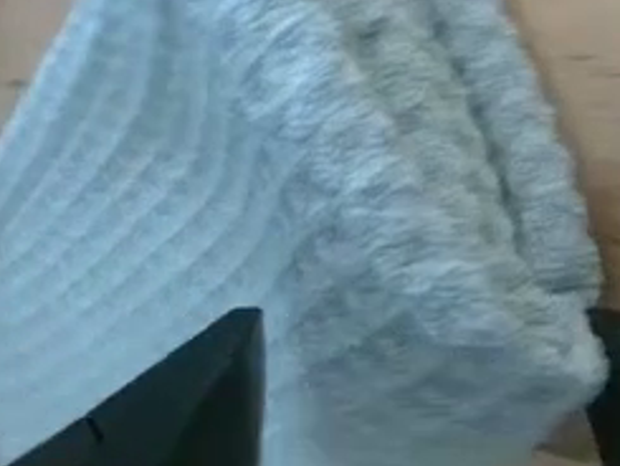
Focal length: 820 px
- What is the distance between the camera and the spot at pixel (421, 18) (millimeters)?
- 117 mm
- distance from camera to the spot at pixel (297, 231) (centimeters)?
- 11.7 cm
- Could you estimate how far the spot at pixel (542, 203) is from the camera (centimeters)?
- 10.9 cm
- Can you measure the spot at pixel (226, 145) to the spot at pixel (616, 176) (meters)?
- 0.063 m
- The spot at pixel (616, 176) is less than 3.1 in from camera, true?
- no
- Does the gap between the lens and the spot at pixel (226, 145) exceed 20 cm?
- no
